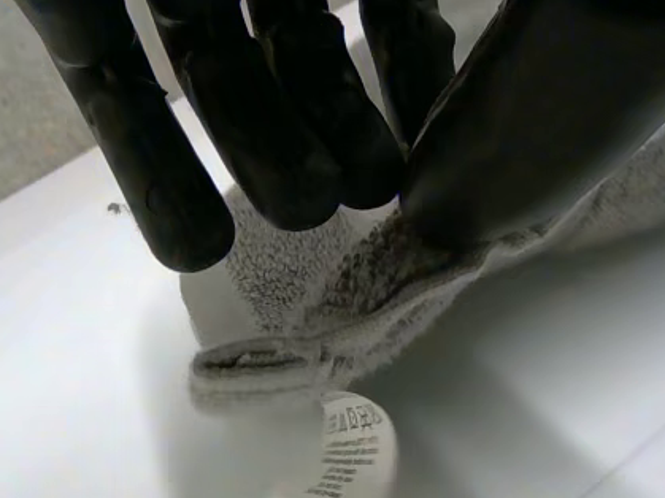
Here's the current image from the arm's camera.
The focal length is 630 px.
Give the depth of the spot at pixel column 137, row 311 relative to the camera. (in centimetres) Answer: 29.9
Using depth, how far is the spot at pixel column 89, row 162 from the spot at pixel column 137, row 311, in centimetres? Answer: 29.0
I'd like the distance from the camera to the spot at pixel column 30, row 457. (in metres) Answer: 0.246
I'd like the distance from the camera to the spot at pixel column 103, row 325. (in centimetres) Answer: 30.1
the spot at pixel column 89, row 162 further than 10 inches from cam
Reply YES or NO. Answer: YES.
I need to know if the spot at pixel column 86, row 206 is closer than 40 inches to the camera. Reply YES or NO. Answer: YES.
